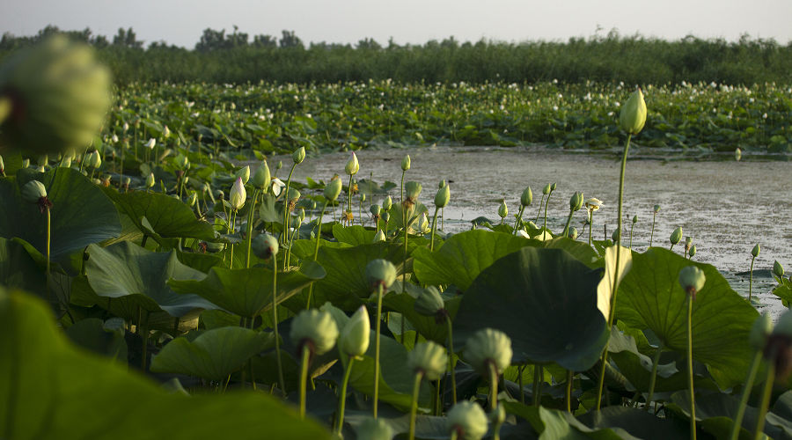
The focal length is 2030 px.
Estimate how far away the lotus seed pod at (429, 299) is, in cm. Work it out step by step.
Opposite edges: (414, 303), (445, 303)
True size ≈ 6.2 cm
Apparent size = 445 - 414 = 31 px
Depth = focal length * true size / apparent size = 2030 * 6.2 / 31 = 406.0 cm
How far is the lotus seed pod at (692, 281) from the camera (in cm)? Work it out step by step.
Opposite edges: (701, 269), (683, 290)
True size ≈ 5.4 cm
Apparent size = sqrt((701 - 683)^2 + (290 - 269)^2) = 28 px
Depth = focal length * true size / apparent size = 2030 * 5.4 / 28 = 391.5 cm
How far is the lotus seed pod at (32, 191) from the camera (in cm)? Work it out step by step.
Opposite edges: (21, 191), (46, 191)
True size ≈ 5.7 cm
Apparent size = 46 - 21 = 25 px
Depth = focal length * true size / apparent size = 2030 * 5.7 / 25 = 462.8 cm
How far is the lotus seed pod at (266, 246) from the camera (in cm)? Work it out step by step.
Opposite edges: (251, 246), (279, 246)
True size ≈ 5.7 cm
Apparent size = 279 - 251 = 28 px
Depth = focal length * true size / apparent size = 2030 * 5.7 / 28 = 413.2 cm
